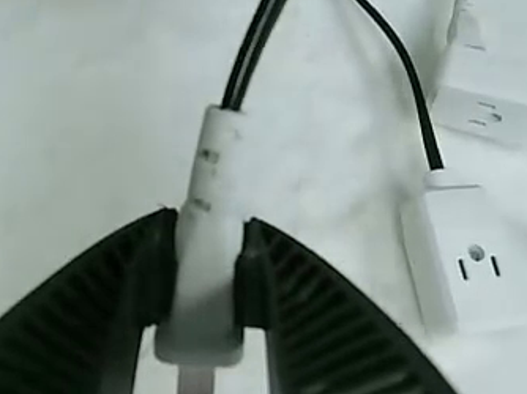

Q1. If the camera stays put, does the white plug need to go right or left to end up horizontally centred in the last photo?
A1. left

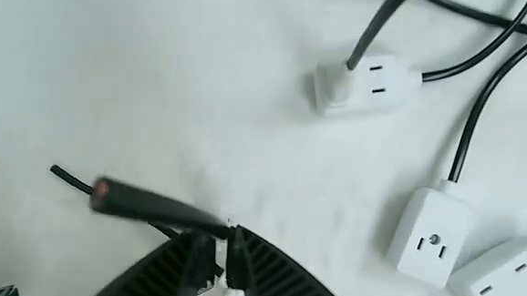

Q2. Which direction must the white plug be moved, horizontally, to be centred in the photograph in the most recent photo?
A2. left

